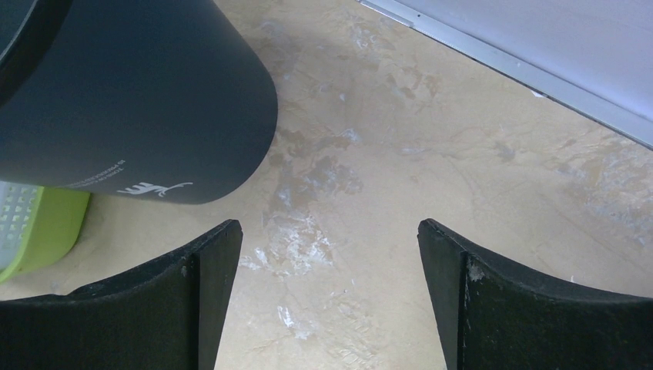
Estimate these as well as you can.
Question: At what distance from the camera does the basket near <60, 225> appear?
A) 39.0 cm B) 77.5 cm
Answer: A)

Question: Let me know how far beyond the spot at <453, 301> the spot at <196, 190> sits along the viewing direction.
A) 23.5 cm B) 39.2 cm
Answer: A)

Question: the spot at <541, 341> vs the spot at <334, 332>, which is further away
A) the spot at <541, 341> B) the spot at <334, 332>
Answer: B)

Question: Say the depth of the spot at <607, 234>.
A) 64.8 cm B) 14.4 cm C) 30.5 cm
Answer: C)

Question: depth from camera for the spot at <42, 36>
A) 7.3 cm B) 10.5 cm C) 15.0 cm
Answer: C)

